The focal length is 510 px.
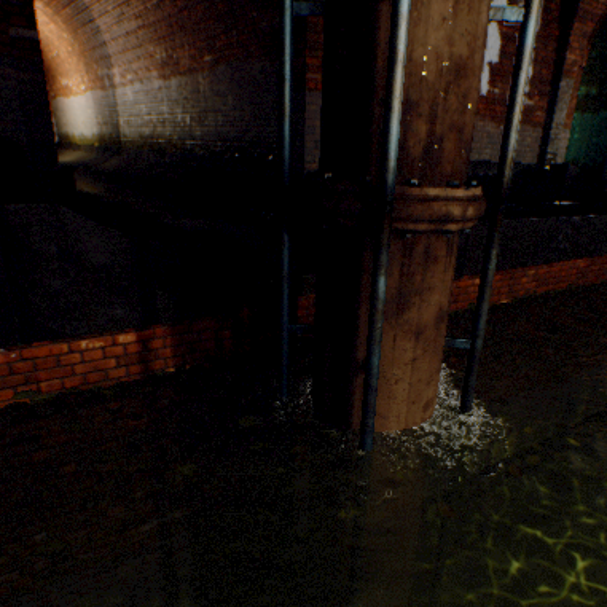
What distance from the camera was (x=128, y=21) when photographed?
13937 mm

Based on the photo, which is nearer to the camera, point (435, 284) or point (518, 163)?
point (435, 284)

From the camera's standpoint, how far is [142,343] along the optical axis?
14.8 feet

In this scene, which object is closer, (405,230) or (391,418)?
(405,230)

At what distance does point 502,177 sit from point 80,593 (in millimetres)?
5166

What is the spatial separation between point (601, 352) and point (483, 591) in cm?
565

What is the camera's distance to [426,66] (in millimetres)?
3052

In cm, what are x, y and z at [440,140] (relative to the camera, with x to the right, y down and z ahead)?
(84, -96, 319)

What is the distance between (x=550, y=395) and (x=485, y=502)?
2525 millimetres

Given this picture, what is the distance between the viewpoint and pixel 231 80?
10543 millimetres

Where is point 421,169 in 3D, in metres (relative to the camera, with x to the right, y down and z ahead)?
(0.73, -0.79, 3.20)

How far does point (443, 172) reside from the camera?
325 cm

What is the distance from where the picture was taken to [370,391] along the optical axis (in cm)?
328

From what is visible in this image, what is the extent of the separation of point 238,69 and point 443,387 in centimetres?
707

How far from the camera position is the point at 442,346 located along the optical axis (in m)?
3.81

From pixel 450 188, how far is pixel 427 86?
576 millimetres

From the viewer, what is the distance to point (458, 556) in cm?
703

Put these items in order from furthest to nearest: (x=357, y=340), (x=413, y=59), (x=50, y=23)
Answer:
(x=50, y=23) → (x=357, y=340) → (x=413, y=59)

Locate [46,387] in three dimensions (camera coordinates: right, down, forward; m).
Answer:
(-2.02, 0.70, 4.17)

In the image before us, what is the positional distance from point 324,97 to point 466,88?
88 centimetres

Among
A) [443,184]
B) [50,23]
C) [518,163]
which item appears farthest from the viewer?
[50,23]

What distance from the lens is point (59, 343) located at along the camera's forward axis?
4154 mm
